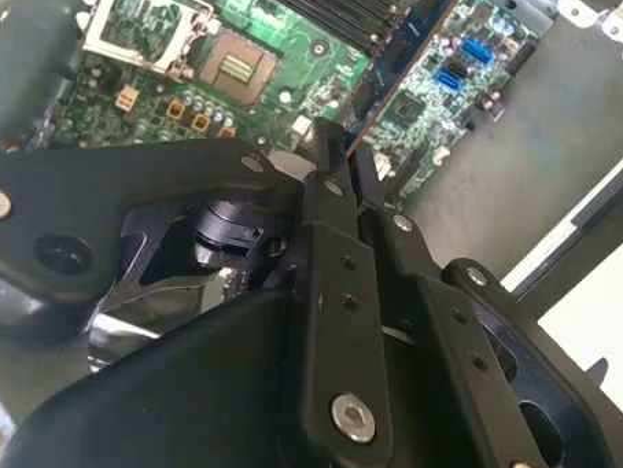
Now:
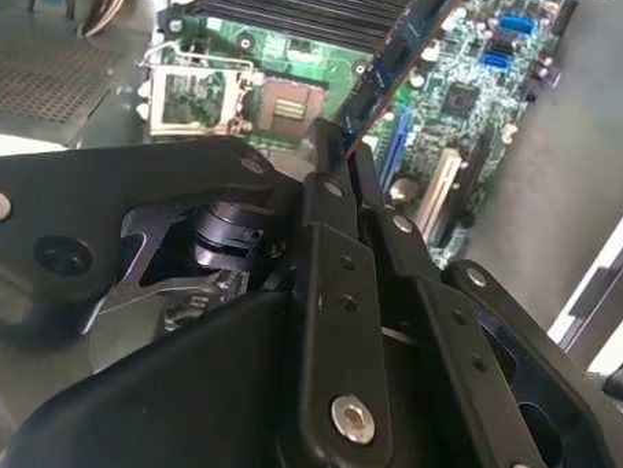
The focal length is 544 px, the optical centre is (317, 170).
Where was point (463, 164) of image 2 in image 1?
[390, 172]
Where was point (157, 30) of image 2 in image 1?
out of view
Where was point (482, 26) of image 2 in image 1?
[445, 43]
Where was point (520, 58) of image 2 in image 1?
[471, 85]
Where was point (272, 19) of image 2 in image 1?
out of view
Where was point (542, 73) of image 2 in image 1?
[487, 105]
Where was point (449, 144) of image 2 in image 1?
[382, 150]
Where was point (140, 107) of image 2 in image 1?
[80, 15]
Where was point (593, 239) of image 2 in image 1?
[496, 269]
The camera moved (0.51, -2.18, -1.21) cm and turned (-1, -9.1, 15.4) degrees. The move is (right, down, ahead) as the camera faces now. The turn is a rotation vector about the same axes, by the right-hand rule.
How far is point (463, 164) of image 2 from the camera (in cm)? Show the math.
Match in image 1: (390, 172)
Lens distortion: small
With the camera's turn undone = (390, 172) rotated by (1, 9.1, -15.4) degrees = (476, 131)
Parallax in y = 131 - 164 = -33 px
Pixels from centre = 131 - 170 = -39 px
Depth = (focal length × move down - pixels from centre × move ahead) / parallax = (544 × (-2.18) - (-39) × (-1.21)) / (-33) = (-1185.92 - 47.19) / (-33) = -1233.11 / (-33) = 37.4 cm
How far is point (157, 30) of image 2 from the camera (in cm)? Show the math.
Match in image 1: out of view, so can't triangulate
Depth by eye ≈ 34.2 cm
